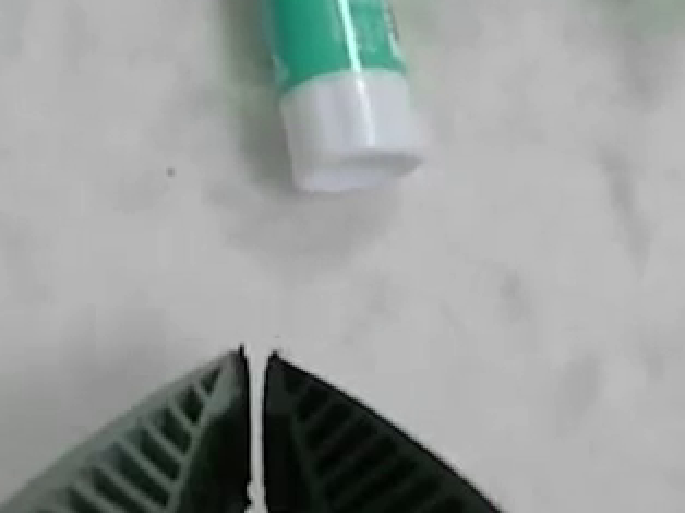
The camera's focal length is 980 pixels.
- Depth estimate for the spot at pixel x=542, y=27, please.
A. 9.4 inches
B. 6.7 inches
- B
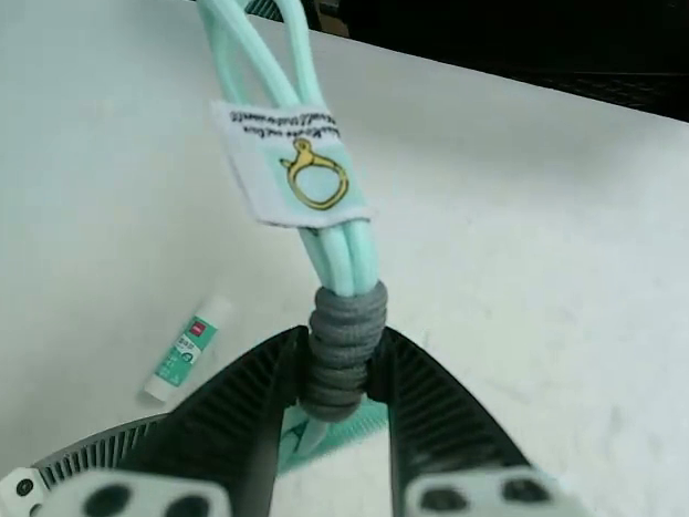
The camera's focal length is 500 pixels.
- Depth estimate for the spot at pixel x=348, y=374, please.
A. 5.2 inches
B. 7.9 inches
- A
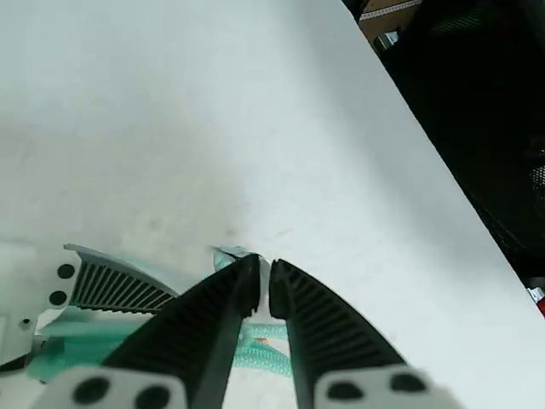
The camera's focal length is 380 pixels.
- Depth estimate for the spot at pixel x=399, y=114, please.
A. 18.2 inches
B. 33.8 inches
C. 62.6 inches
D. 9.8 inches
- A
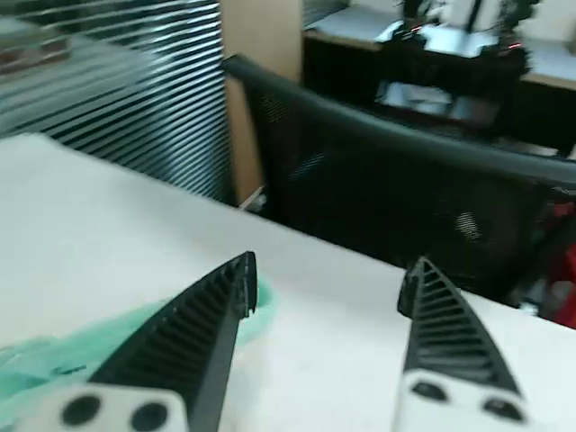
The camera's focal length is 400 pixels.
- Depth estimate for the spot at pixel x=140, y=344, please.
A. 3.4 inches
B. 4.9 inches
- A
